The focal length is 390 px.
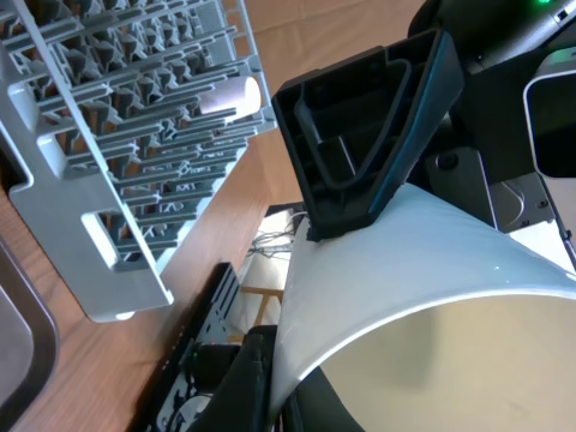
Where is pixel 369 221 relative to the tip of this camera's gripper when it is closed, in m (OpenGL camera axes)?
(0.026, 0.033, -0.003)

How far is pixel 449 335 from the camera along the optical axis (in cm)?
13.1

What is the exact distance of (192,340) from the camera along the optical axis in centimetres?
53.2

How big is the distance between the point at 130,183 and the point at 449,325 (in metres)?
0.38

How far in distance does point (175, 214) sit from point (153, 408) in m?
0.23

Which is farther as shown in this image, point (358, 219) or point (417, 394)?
point (417, 394)

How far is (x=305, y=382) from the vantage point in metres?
0.07

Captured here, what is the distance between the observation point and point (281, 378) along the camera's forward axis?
0.07 meters

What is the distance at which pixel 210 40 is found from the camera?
542mm

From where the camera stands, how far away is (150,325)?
1.581ft

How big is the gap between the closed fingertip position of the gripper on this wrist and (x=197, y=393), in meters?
0.48

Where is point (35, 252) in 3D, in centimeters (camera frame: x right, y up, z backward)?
(-22.7, -3.3, -33.8)

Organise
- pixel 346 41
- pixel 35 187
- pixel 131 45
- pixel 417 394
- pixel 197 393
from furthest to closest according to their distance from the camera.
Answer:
pixel 346 41
pixel 197 393
pixel 131 45
pixel 35 187
pixel 417 394

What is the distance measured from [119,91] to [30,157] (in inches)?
7.20

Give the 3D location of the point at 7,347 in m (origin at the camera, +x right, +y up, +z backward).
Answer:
(-0.226, -0.106, -0.301)

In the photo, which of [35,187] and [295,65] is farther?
[295,65]

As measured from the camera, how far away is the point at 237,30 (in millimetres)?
684

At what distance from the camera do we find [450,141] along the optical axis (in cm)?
15.8

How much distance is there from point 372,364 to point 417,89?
0.289ft

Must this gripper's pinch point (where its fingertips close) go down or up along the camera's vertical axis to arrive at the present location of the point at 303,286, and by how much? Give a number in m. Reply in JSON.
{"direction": "up", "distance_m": 0.017}

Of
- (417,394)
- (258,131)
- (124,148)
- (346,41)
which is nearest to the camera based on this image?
(417,394)

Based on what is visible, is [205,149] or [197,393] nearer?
[197,393]

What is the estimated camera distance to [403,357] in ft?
0.44

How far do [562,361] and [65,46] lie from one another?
0.46 meters

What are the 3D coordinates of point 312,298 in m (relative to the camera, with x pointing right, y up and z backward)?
(0.005, -0.018, -0.086)

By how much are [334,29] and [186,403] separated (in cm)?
70.7

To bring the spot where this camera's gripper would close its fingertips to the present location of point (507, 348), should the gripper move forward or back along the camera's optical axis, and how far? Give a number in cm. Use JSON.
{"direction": "forward", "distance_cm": 2.4}
